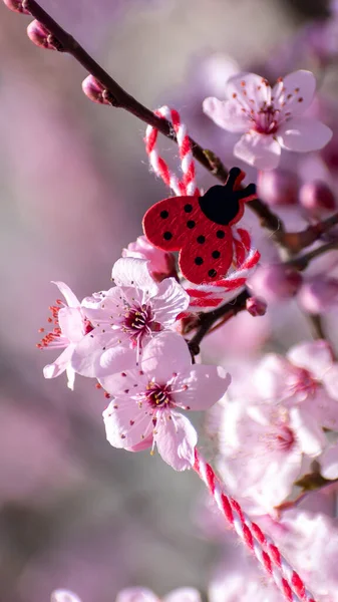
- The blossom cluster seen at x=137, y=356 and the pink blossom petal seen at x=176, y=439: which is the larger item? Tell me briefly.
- the blossom cluster
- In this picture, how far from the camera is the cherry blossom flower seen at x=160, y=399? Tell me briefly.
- Estimated at 188 millimeters.
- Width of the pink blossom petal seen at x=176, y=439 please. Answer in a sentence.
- My estimate is 7 millimeters.
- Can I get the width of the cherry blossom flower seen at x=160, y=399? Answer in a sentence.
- It measures about 22 millimeters.
